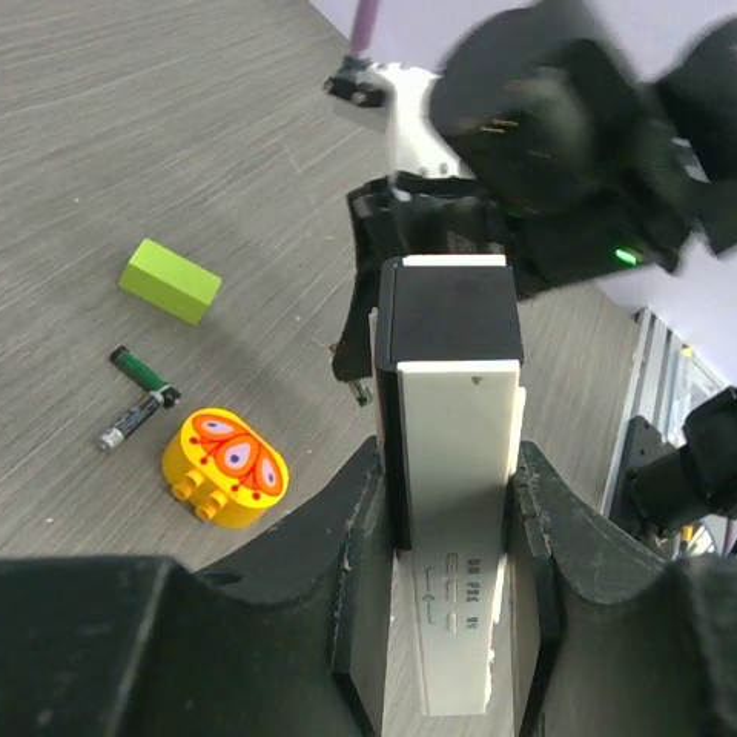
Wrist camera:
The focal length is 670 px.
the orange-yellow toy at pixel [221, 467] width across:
5.9 centimeters.
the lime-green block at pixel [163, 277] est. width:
3.2 centimeters.
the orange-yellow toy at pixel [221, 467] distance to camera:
34.1 centimeters.
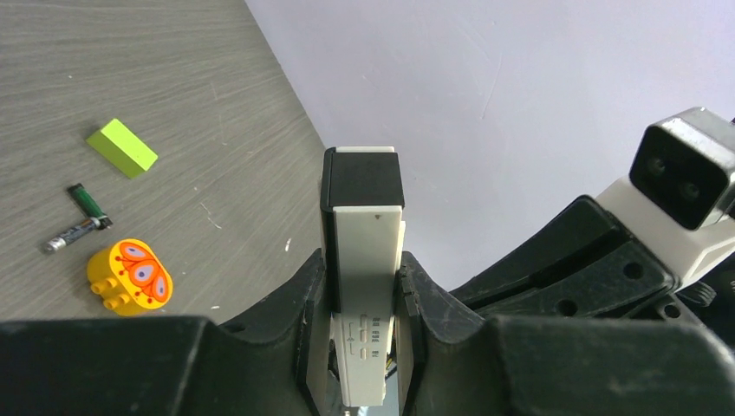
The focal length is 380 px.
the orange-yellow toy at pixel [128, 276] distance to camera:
29.9 centimeters.
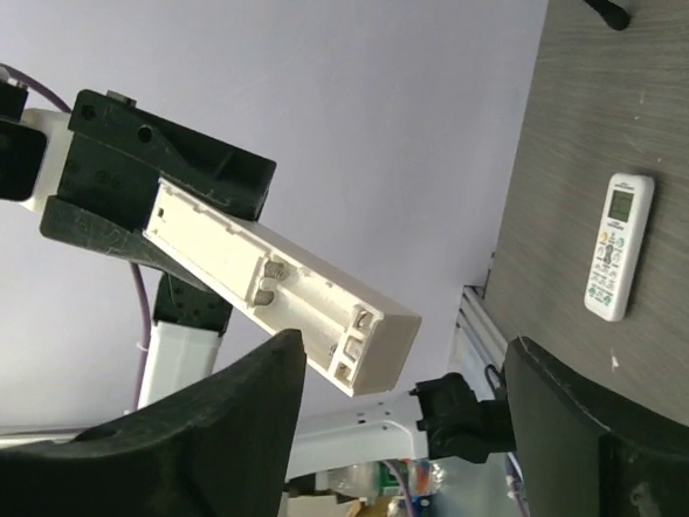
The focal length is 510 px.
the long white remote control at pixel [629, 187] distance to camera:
43.6 centimeters.
